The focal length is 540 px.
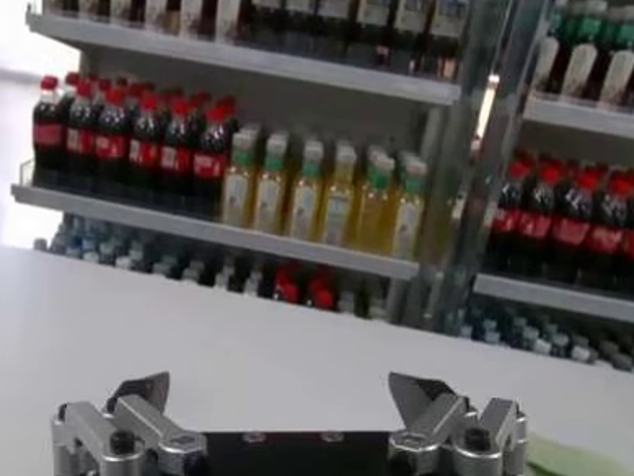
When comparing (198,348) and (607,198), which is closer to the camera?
(198,348)

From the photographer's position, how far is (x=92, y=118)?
3.576ft

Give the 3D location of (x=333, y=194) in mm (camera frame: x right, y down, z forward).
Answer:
(30, -89, 1129)

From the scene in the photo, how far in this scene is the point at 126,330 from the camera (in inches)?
18.67

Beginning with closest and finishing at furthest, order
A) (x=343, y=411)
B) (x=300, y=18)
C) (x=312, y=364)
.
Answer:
1. (x=343, y=411)
2. (x=312, y=364)
3. (x=300, y=18)

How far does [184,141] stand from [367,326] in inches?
26.52

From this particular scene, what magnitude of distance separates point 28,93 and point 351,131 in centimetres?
108.4

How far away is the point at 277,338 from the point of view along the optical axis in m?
0.527

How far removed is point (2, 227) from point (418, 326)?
4.511ft

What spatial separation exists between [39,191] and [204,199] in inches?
14.06

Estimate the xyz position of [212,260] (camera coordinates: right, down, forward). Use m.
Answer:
(-0.271, 0.057, 1.366)

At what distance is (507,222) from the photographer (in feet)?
3.763

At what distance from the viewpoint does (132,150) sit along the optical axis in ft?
3.611

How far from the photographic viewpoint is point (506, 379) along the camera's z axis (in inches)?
21.75

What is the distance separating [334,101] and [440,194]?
0.453 metres

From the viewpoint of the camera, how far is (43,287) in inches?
20.33

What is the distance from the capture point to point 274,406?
41.8cm

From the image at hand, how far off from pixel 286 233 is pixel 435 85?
1.362 feet

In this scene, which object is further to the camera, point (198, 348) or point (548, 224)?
point (548, 224)

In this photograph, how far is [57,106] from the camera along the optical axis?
1090 millimetres

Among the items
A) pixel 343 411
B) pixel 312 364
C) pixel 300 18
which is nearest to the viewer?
pixel 343 411

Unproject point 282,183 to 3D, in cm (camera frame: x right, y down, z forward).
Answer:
(-7.4, -11.3, 112.9)
